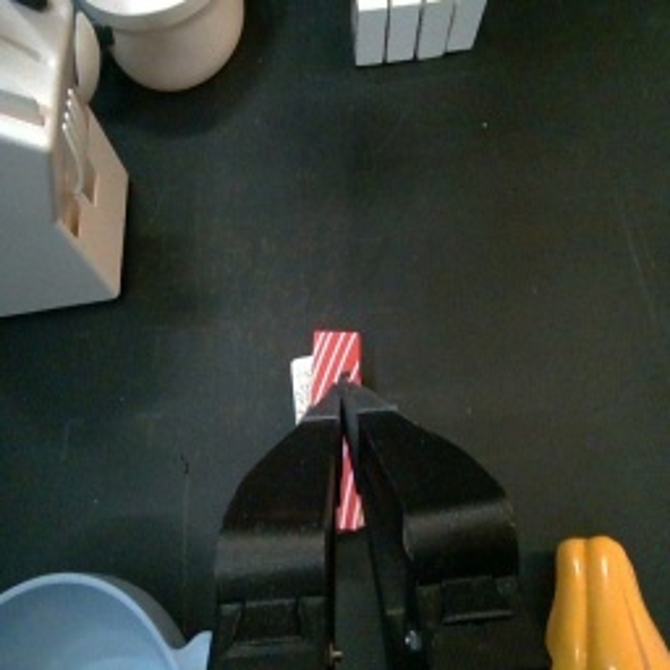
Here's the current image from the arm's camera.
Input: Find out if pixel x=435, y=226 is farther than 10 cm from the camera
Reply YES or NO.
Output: YES
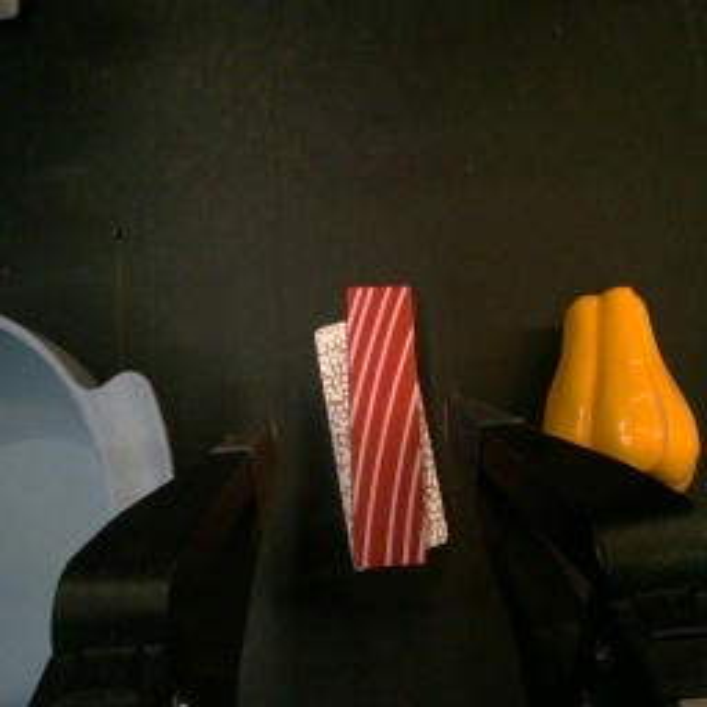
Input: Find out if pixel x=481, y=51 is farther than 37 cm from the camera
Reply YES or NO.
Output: NO
